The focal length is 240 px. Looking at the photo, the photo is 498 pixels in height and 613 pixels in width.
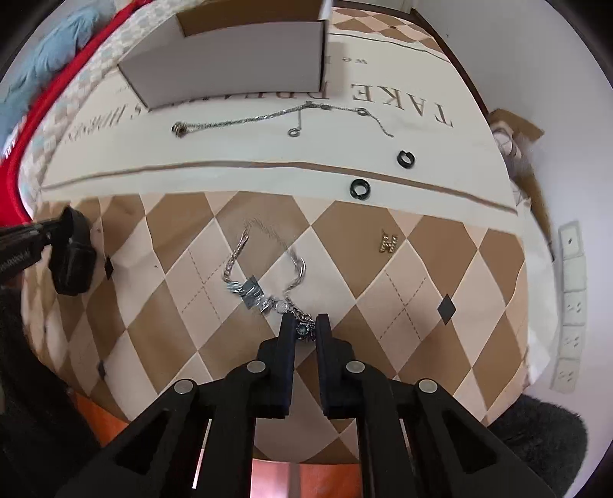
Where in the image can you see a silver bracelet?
[264,269]

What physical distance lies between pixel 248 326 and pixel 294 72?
0.597ft

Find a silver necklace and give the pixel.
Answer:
(283,114)

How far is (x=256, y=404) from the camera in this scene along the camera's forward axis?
0.062m

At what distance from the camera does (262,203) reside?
14.0cm

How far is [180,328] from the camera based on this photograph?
12.7 centimetres

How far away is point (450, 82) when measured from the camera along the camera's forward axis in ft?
0.555

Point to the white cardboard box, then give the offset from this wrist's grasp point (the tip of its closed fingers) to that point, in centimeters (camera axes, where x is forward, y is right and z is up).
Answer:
(229, 72), offset (0.8, -6.1, 18.6)

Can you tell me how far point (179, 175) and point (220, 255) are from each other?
7.2 centimetres

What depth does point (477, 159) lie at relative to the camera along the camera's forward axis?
0.148m

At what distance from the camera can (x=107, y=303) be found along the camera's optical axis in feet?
0.422

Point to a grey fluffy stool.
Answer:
[544, 440]

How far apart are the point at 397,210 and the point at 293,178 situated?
0.069 meters

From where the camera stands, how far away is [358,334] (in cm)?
12.5

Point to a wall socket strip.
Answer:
(572, 306)

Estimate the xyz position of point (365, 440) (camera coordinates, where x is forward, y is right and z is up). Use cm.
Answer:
(4.5, 1.5, -4.5)

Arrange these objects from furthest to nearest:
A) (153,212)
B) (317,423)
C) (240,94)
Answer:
(240,94), (153,212), (317,423)

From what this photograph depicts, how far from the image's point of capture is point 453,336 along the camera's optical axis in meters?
0.123

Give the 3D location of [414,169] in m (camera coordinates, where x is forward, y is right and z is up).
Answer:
(0.145, 0.077, 0.064)

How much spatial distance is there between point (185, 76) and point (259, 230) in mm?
155

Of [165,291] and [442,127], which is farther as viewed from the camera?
[442,127]

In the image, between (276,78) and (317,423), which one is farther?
(276,78)

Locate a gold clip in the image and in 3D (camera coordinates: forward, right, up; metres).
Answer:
[387,242], at (0.135, 0.049, 0.010)
